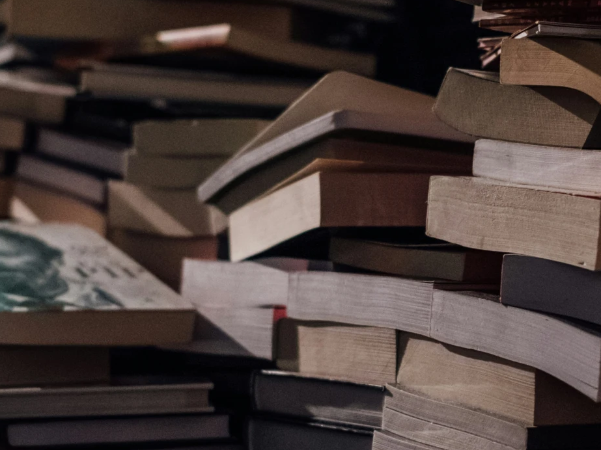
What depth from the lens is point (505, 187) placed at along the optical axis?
4.00 ft

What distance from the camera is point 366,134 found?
4.81 ft

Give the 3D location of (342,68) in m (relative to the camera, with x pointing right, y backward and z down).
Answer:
(0.06, -2.03, -0.21)

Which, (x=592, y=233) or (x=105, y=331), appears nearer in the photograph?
(x=592, y=233)

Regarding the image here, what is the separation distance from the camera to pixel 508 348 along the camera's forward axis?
1220 millimetres

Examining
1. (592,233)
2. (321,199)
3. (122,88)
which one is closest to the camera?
(592,233)

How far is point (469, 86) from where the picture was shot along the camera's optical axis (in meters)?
1.30

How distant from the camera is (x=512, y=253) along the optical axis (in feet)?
4.00

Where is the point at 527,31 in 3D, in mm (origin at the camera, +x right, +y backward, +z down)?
(179, -1179, -153)

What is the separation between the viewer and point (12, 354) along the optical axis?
154 cm

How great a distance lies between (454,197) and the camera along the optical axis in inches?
50.9

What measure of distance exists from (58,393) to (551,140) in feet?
1.88

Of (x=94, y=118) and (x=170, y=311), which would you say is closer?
(x=170, y=311)

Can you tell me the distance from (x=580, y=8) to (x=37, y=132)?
1.15m

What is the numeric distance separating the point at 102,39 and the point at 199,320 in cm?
65

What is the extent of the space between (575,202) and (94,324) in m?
0.57

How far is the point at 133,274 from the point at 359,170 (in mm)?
372

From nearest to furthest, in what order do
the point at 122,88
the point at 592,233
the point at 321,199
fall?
the point at 592,233, the point at 321,199, the point at 122,88

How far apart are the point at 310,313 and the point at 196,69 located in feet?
2.14

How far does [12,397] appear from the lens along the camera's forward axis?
4.87 feet

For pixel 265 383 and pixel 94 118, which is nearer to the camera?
pixel 265 383

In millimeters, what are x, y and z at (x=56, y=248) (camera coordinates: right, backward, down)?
(-275, -1763, 27)

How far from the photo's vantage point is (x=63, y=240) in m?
1.81
